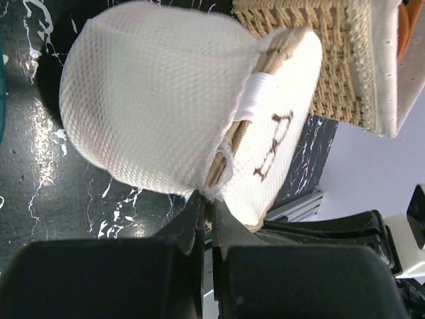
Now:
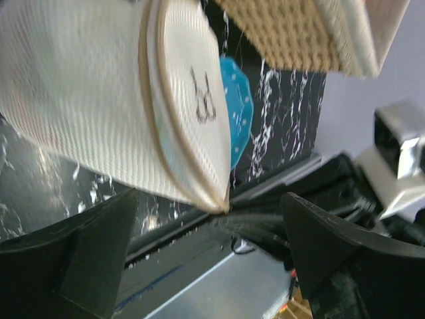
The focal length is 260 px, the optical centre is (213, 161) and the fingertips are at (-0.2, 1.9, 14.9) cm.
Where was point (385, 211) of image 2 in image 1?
[401, 273]
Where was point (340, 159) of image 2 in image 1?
[372, 214]
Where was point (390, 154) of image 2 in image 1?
[420, 226]
